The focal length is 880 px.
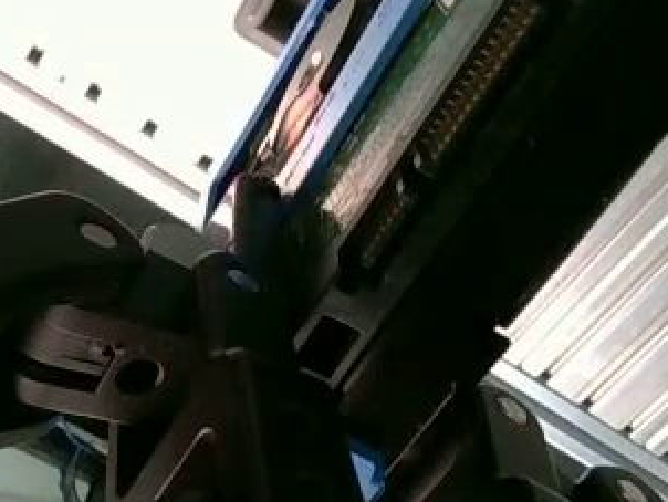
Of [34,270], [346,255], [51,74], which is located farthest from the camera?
[51,74]

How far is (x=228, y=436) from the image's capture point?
0.296 feet

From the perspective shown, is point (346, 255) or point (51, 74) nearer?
point (346, 255)

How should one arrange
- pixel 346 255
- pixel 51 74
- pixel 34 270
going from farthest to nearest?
pixel 51 74 → pixel 346 255 → pixel 34 270

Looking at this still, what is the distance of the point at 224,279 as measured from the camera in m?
0.120

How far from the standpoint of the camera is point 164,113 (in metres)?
0.540

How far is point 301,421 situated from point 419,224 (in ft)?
0.116

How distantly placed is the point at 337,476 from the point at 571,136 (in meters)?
0.052

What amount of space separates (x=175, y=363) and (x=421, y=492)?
4.0 cm

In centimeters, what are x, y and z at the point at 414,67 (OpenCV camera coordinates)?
(1.1, -2.6, 12.9)

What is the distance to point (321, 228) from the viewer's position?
5.20 inches

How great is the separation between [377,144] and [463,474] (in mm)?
48

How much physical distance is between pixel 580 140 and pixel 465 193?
15mm

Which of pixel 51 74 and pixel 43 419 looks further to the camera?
pixel 51 74

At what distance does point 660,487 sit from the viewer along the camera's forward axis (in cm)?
66.4

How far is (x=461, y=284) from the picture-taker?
0.119 metres

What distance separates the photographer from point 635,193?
1.850ft

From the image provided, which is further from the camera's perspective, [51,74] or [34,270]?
[51,74]

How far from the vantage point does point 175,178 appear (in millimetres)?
557

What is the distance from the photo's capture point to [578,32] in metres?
0.107

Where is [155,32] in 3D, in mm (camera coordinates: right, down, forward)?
(-105, -127, 520)

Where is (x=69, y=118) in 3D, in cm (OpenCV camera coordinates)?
(-16.4, -8.2, 54.2)

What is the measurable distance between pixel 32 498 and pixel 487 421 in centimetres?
161.4
